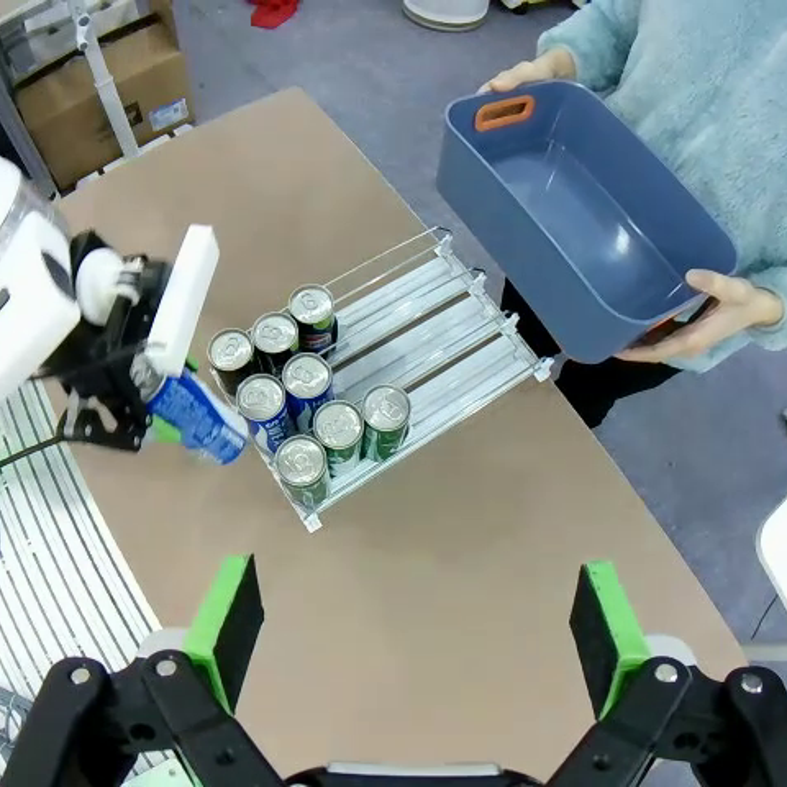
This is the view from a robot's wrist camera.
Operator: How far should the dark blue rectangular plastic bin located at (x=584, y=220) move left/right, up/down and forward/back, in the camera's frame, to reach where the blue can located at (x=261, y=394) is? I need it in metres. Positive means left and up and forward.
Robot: [+0.348, -0.195, -0.022]
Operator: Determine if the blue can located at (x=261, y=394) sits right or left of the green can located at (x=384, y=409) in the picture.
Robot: left
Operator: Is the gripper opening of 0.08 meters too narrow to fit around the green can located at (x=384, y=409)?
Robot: no
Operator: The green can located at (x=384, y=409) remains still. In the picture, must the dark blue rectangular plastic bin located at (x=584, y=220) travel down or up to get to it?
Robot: down
